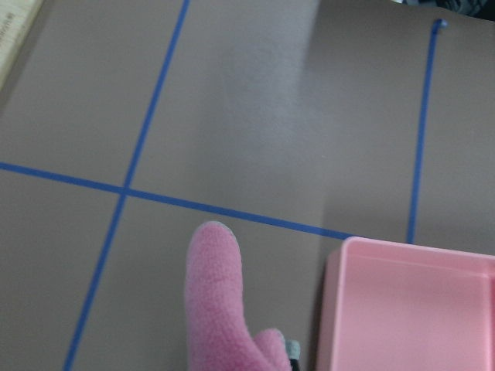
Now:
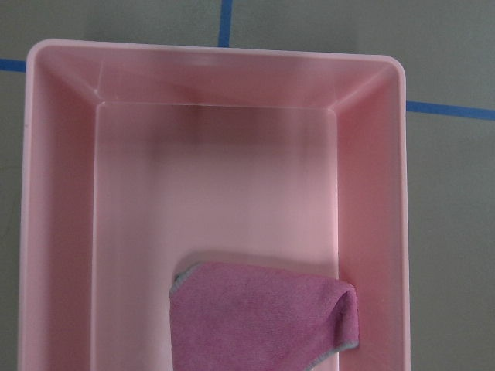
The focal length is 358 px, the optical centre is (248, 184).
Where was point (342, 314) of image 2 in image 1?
out of view
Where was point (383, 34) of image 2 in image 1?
out of view
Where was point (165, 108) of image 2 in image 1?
[373, 261]
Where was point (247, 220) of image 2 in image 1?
[426, 348]
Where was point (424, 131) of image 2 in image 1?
out of view
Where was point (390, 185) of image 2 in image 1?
out of view
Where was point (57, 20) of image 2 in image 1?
[308, 197]
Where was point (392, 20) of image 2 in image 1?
out of view
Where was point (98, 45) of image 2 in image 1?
[380, 242]
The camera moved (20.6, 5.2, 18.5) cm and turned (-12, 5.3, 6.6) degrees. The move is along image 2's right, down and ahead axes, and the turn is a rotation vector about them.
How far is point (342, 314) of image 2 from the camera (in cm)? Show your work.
In image 1: out of view, so can't triangulate
Depth by eye ~ 31.2 cm
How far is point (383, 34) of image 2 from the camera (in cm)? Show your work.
In image 1: out of view, so can't triangulate
Depth by eye ~ 35.5 cm
